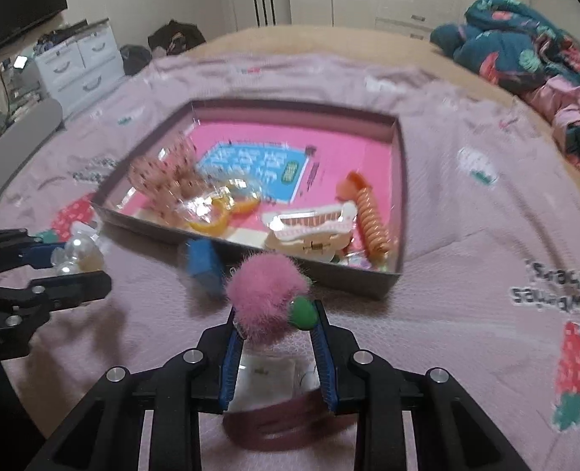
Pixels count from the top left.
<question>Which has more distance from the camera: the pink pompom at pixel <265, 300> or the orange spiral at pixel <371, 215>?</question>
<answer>The orange spiral is the farther one.</answer>
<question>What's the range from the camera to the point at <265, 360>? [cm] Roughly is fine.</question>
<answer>The depth is 15 cm.</answer>
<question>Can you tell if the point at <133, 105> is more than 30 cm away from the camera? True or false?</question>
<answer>True</answer>
